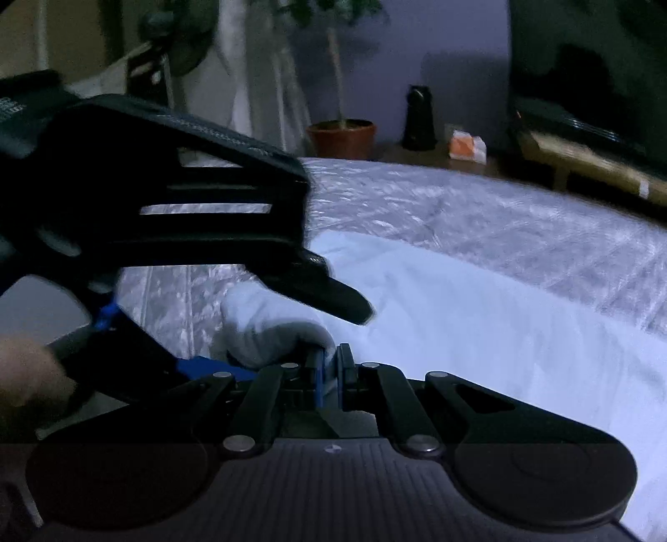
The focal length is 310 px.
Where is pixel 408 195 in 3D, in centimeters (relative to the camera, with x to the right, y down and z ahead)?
(9.2, -10.2, 35.8)

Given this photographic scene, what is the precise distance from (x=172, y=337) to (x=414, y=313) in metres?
0.16

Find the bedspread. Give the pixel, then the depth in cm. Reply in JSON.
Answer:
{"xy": [500, 217], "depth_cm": 30.6}

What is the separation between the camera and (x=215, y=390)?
0.241 feet

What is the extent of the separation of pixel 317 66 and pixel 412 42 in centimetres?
40.7

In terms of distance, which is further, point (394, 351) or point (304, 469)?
point (394, 351)

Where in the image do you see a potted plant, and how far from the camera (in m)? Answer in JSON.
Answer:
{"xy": [342, 135], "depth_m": 0.836}

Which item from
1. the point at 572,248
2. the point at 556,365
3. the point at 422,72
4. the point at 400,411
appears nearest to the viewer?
the point at 400,411

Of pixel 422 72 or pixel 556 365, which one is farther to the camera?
pixel 422 72

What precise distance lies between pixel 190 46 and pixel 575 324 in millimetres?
1202

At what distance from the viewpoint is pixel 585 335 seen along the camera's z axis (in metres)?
0.17

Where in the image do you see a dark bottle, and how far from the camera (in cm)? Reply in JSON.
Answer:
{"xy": [419, 119], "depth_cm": 89.6}

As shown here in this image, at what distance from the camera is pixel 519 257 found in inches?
9.63

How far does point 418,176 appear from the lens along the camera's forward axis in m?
0.41

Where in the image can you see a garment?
(271, 325)

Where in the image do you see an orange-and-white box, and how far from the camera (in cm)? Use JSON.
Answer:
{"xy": [467, 146], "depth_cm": 81.6}

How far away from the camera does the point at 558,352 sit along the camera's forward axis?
0.16 metres

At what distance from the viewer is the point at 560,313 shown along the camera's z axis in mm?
184

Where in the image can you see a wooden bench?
[592,166]

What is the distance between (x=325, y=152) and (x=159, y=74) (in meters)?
0.68

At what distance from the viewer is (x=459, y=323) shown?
0.615 feet

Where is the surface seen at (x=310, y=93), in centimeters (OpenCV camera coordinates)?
(-9.6, -78.7, 113.0)

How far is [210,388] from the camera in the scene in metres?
0.07
